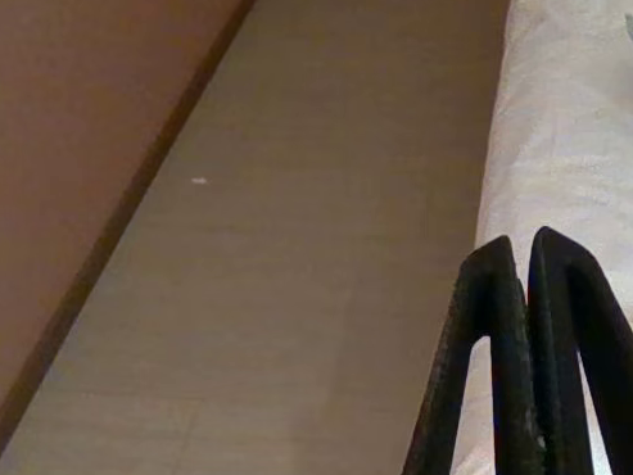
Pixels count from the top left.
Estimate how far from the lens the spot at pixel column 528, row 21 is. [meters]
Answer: 0.94 metres.
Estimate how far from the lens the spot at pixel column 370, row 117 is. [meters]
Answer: 1.80 metres.
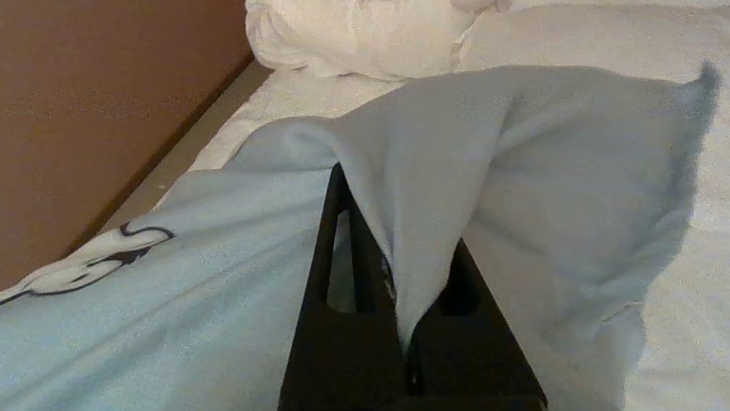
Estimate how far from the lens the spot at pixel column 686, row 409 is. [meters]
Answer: 0.51 metres.
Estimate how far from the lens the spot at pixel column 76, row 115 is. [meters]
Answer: 1.46 metres.
